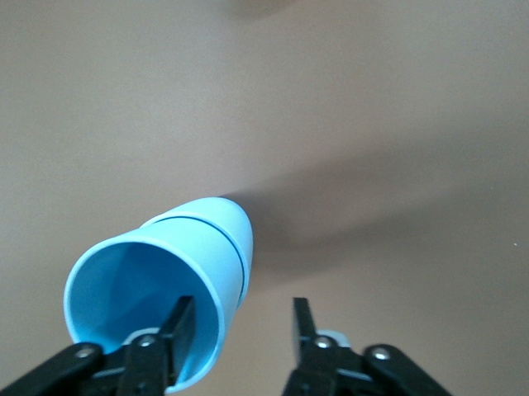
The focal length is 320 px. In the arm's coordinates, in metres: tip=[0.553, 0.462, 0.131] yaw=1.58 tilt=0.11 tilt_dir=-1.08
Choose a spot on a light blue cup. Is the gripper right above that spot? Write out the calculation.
Light blue cup: at (192, 251)
Spot straight below the gripper: (268, 239)
Error right in the picture: about -0.021 m
Error up in the picture: about 0.040 m (measured parallel to the ground, though from here the point appears below the landing spot)
Picture right, in the arm's axes = (cos(yaw), sin(yaw)) = (cos(1.58), sin(1.58)) = (-0.009, 1.000)
Picture up, in the arm's axes = (-sin(yaw), cos(yaw)) = (-1.000, -0.009)
Move = error right * picture right + error up * picture up = -0.021 * (-0.009, 1.000) + 0.040 * (-1.000, -0.009) = (-0.040, -0.021) m
Target = tip + move = (0.553, 0.462) + (-0.040, -0.021) = (0.513, 0.441) m
Distance to move = sqrt((-0.040)^2 + (-0.021)^2) = 0.045 m
Lined up (within 0.02 m)? 0.045 >= 0.02, so no
